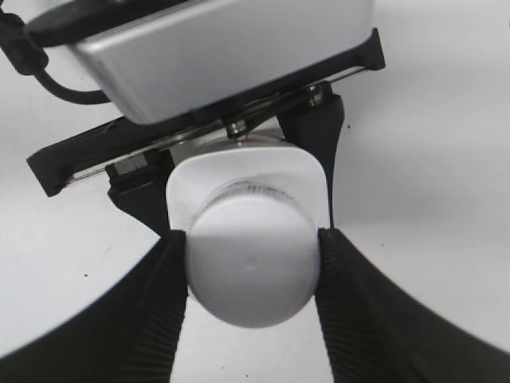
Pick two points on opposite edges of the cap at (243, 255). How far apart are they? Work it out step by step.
Real size ≈ 3.7 cm
Edges: (186, 255), (318, 255)
Apparent size = 318 - 186 = 132 px
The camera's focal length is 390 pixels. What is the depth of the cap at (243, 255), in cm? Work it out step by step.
Distance = focal length * real size / apparent size = 390 * 3.7 / 132 = 10.9 cm
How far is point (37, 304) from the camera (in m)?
0.248
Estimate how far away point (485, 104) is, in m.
0.228
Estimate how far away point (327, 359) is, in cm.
25.0
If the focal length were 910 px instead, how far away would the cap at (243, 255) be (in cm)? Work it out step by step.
Distance = focal length * real size / apparent size = 910 * 3.7 / 132 = 25.5 cm
